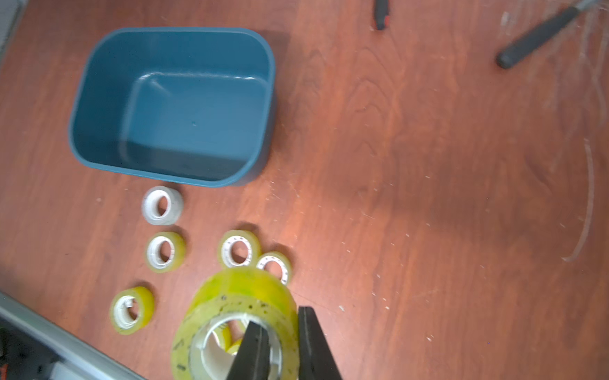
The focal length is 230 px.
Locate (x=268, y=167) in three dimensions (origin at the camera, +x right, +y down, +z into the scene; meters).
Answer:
(-0.047, -0.026, 0.290)

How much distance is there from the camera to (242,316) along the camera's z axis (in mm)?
77

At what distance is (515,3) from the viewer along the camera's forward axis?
294mm

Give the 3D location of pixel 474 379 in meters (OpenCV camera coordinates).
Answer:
(0.161, 0.170, 0.236)

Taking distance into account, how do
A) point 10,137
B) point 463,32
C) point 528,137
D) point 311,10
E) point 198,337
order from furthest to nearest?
point 10,137 > point 311,10 > point 463,32 > point 528,137 > point 198,337

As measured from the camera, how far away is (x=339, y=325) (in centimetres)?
25.5

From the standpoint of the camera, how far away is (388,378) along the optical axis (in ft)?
0.80

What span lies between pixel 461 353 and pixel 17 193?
0.62 m

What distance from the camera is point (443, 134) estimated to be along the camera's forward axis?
27.8cm

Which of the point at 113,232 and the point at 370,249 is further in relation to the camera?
the point at 113,232

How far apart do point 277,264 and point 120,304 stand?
0.20m

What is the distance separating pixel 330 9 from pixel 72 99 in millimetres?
414

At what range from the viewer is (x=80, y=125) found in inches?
10.61

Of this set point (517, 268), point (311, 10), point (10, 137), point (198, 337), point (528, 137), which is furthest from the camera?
point (10, 137)

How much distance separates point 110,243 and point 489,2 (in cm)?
55.9

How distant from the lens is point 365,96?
294 millimetres

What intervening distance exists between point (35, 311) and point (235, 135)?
366mm

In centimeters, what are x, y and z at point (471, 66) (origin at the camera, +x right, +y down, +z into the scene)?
(19.2, -13.3, 28.8)

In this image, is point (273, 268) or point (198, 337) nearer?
point (198, 337)

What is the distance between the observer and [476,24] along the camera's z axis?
11.62 inches

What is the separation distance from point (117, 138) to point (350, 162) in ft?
1.06

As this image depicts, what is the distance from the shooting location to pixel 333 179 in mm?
280
